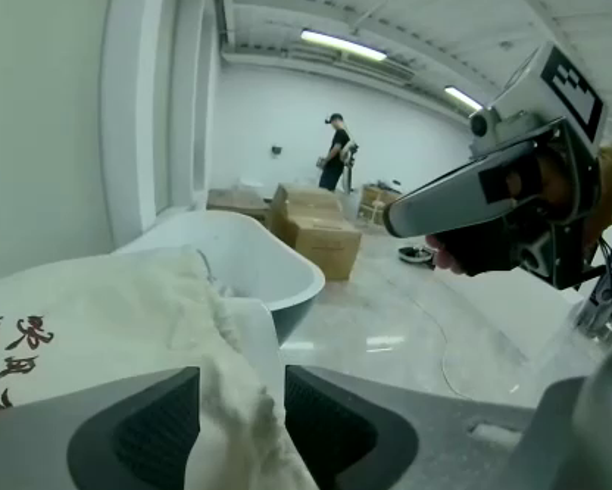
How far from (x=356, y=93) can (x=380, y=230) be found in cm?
266.1

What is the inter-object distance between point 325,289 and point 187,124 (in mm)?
1837

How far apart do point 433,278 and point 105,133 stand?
315.8 cm

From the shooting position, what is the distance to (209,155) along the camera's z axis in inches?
106.15

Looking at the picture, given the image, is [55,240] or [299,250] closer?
[55,240]

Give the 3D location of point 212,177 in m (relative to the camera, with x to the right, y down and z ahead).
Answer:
(-1.669, -1.279, 3.750)

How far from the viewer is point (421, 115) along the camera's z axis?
172.80 inches

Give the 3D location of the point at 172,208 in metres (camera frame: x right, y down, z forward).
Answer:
(-1.136, -0.337, 1.684)

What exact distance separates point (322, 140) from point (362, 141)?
32.26 inches

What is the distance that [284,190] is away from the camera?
2.071 meters

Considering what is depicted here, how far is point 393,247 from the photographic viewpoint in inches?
124.06

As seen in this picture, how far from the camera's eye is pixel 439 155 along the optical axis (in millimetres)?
4847

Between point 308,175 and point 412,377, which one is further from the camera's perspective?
point 308,175

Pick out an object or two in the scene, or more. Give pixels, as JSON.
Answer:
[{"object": "person", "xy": [337, 158]}, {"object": "bag", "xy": [59, 320]}]

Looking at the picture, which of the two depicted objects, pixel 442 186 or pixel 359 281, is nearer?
pixel 442 186

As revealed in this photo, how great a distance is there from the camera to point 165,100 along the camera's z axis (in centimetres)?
133.9

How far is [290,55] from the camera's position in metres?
3.098

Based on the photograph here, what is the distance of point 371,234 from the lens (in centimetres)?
344.4
